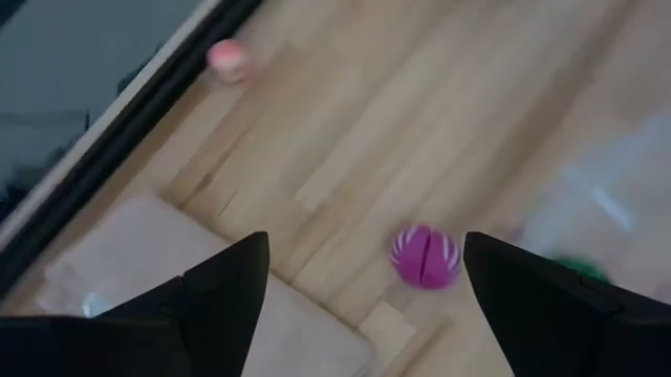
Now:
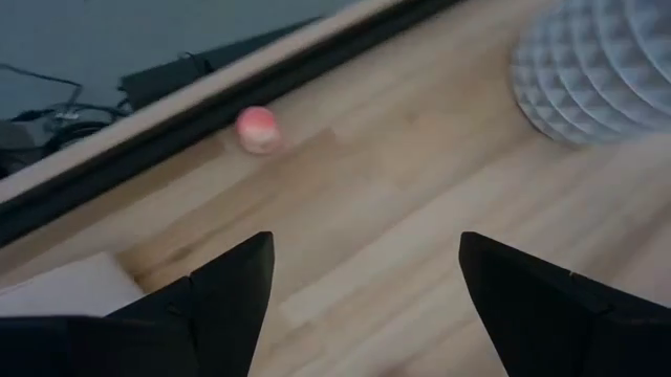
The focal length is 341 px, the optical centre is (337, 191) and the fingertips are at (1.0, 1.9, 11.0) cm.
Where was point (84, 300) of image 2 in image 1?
[141, 244]
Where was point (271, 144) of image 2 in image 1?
[244, 70]
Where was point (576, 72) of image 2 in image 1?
out of view
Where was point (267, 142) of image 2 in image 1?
[241, 69]
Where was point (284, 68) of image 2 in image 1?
[232, 0]
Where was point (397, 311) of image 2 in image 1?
[391, 176]
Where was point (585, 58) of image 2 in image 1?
out of view
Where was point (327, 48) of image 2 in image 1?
out of view
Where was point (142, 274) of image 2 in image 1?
[182, 205]
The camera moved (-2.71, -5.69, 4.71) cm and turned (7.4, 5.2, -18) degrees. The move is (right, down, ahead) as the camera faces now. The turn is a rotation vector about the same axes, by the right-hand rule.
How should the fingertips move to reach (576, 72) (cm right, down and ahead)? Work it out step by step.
In image 1: out of view, so can't triangulate
Depth by eye: about 23.5 cm
Right of the camera: about 16.7 cm
Down from the camera: about -8.3 cm
Offset = (right, down, depth) - fingertips = (16.7, -8.3, 23.5) - (1.0, 1.9, 11.0) = (15.7, -10.2, 12.5) cm
Would closing now pinch that exact spot? no
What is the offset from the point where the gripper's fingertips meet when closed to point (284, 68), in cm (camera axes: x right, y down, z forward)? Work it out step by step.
In image 1: (232, 0)
Lens distortion: small
Without the rotation = (232, 0) rotated by (-7.4, -5.2, 18) degrees = (261, 24)
Shift in y = 24 - 68 = -44 px
Pixels from centre = 24 - 191 = -167 px
Depth = (focal length * move down - pixels from centre * move ahead) / shift = (341 * (-5.69) - (-167) * 4.71) / (-44) = (-1940.29 - (-786.57)) / (-44) = -1153.72 / (-44) = 26.2 cm
Right of the camera = (x - centre x) * depth / focal length = (284 - 337) * 26.2 / 341 = -4.1 cm
Down from the camera = (y - centre y) * depth / focal length = (68 - 191) * 26.2 / 341 = -9.5 cm
Offset = (right, down, depth) - fingertips = (-4.1, -9.5, 26.2) - (1.0, 1.9, 11.0) = (-5.1, -11.4, 15.2) cm
Would closing now pinch that exact spot? no
